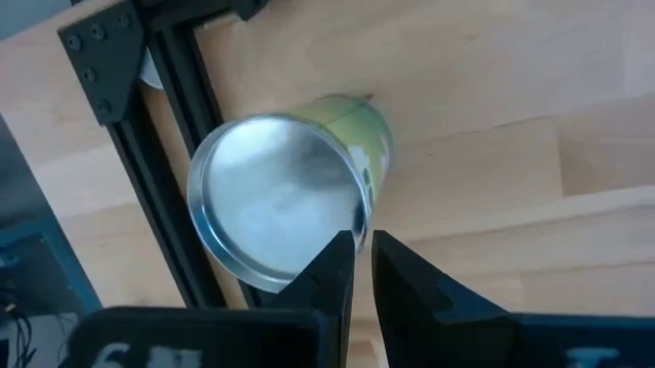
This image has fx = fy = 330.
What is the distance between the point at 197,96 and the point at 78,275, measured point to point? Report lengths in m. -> 1.407 m
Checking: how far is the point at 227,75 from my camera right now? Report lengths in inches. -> The point at 227,75 sits about 8.1 in away.
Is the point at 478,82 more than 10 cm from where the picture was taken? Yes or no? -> yes
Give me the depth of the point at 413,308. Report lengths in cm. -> Close to 6.6 cm.
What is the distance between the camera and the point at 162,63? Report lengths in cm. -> Approximately 19.4 cm.
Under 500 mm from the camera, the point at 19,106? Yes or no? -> yes
